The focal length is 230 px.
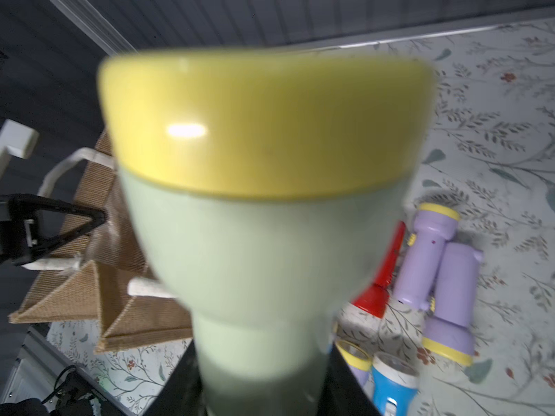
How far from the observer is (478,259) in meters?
0.282

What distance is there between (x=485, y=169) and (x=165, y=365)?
0.581m

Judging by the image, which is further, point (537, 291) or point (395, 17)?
point (395, 17)

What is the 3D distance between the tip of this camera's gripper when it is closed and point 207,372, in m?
0.036

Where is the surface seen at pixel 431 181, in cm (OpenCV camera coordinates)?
(22.2, -3.5, 34.8)

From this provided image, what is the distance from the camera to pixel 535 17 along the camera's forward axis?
1.191ft

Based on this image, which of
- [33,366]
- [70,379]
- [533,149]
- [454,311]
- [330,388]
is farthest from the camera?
[33,366]

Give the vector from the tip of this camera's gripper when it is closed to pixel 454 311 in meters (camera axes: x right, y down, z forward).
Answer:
(0.200, 0.057, 0.175)

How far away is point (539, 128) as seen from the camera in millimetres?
321

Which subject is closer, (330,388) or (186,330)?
(330,388)

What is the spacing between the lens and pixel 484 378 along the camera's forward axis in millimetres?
276

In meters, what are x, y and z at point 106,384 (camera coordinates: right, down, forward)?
(-0.334, 0.322, 0.442)

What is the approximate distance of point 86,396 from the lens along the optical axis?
437 mm

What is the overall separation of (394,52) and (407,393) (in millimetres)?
477

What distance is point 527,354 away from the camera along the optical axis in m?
0.270

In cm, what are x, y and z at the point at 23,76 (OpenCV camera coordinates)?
(-56.5, -27.3, 48.5)

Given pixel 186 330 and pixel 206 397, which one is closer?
pixel 206 397

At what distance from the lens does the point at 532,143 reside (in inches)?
12.58

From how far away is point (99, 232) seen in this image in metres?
0.284

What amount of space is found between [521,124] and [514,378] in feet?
0.957

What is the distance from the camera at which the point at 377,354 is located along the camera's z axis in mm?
302

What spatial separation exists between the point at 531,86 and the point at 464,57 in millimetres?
96

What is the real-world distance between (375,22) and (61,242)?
0.587 meters

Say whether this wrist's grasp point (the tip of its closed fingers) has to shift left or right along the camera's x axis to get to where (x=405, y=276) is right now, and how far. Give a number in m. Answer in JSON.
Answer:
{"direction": "right", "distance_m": 0.162}

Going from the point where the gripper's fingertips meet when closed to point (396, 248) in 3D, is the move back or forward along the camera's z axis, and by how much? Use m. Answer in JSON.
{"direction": "forward", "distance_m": 0.221}

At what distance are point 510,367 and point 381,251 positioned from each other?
13.68 inches

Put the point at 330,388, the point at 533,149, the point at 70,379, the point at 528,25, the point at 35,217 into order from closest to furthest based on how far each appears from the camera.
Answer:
the point at 330,388, the point at 35,217, the point at 533,149, the point at 528,25, the point at 70,379
